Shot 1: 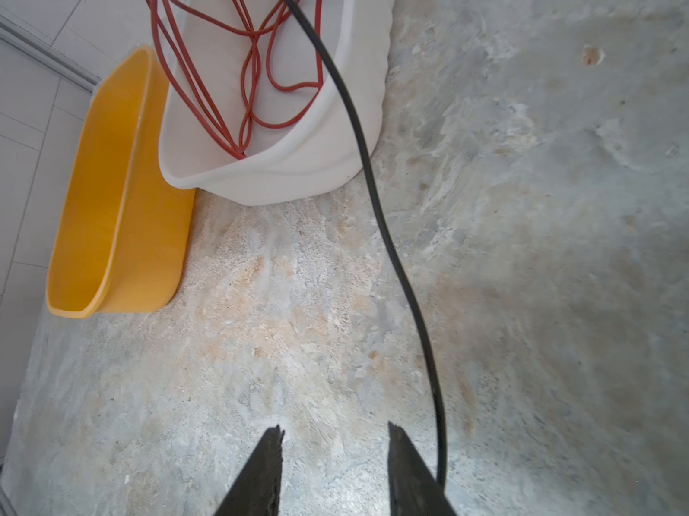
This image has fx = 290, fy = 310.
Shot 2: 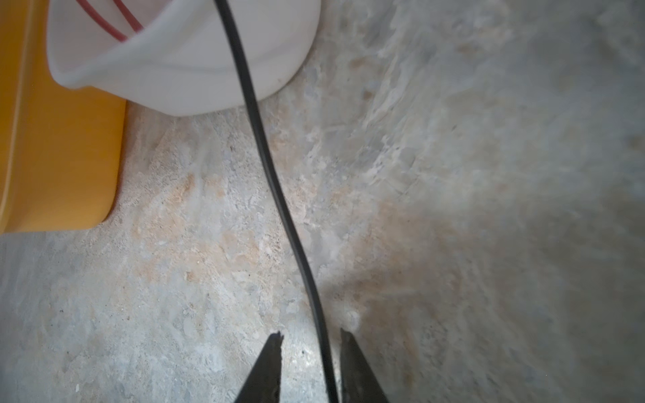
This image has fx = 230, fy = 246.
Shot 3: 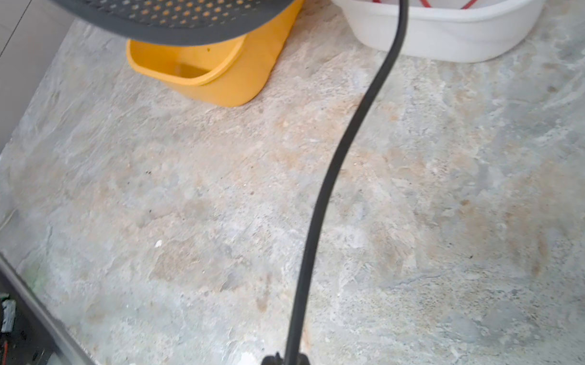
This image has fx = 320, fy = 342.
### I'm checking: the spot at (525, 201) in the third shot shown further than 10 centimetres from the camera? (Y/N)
Y

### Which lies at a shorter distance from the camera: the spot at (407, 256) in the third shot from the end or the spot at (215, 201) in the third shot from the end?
The spot at (407, 256) in the third shot from the end is nearer.

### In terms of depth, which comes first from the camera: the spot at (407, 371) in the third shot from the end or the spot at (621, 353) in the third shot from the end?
The spot at (621, 353) in the third shot from the end, by the look of it.

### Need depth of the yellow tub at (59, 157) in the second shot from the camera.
Roughly 17.1 centimetres.

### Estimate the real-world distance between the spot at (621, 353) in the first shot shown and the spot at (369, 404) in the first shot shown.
The distance is about 10.9 centimetres.

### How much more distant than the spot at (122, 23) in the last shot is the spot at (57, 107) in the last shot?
Just about 36.4 centimetres.

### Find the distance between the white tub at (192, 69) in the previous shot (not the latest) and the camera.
Its depth is about 9.6 centimetres.

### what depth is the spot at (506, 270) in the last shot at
Approximately 20.7 centimetres.

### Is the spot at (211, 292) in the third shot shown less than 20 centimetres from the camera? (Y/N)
N

